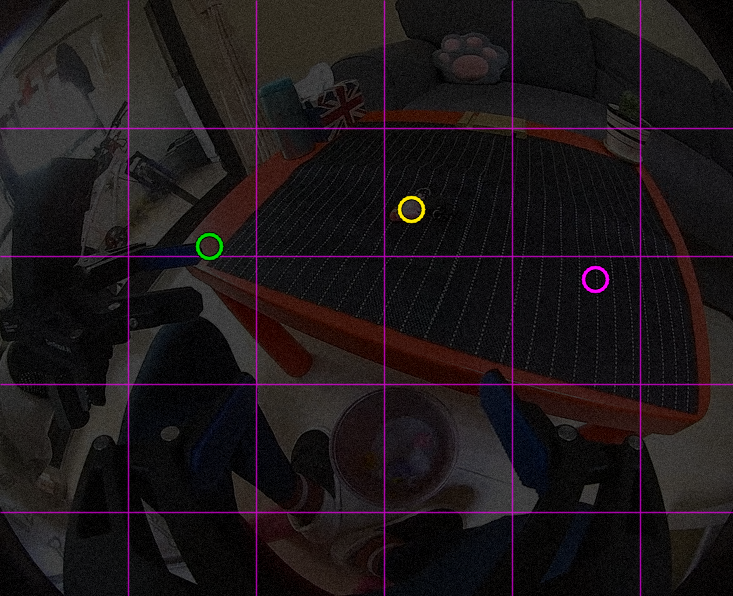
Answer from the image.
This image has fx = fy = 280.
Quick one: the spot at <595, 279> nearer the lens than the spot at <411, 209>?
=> yes
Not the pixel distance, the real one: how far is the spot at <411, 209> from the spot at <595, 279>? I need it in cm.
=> 20.2 cm
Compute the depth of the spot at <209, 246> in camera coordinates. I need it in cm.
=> 36.7 cm
